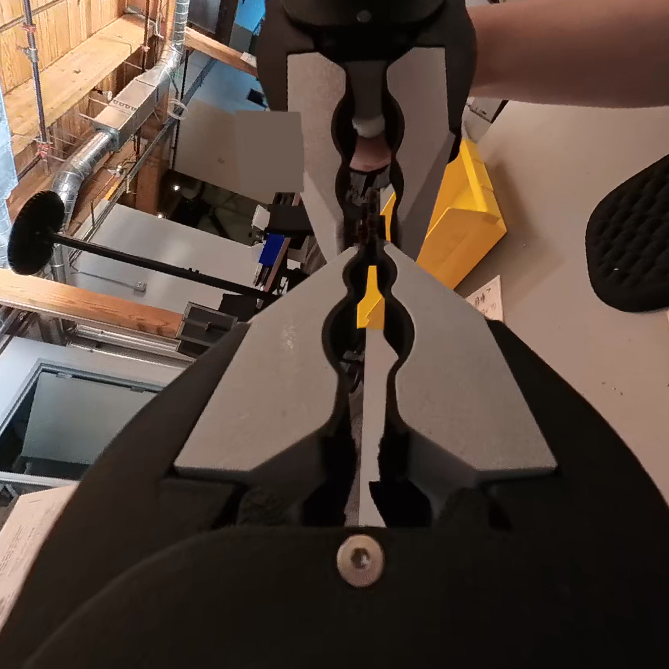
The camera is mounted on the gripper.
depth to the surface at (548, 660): 4.5 cm.
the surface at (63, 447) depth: 439.7 cm.
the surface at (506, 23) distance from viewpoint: 21.9 cm.
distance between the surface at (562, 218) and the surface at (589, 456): 44.5 cm.
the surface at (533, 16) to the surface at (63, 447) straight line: 514.2 cm.
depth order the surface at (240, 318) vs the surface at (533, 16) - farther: The surface at (240, 318).
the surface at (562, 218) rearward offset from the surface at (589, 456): 35.4 cm.
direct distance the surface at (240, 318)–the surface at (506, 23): 357.9 cm.
